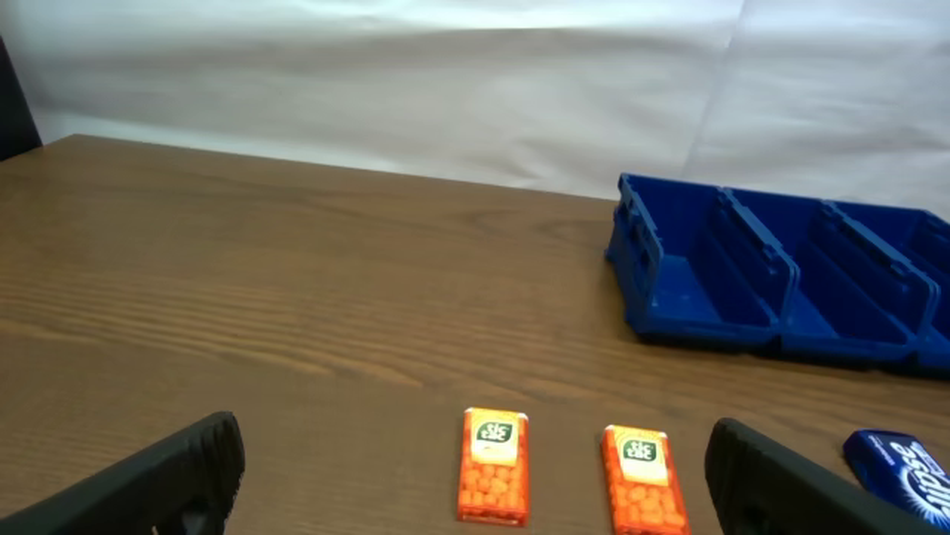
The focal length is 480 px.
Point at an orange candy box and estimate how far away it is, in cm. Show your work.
Position in the image: (493, 482)
Endpoints: (462, 466), (527, 466)
Apparent size = 527 - 462 = 65 px
Physical size: about 3.6 cm
Distance = focal length * physical size / apparent size = 480 * 3.6 / 65 = 26.6 cm
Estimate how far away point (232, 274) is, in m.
0.410
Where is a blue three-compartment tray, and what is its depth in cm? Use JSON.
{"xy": [849, 289], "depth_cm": 40.3}
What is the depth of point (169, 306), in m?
0.370
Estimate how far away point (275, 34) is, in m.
0.552
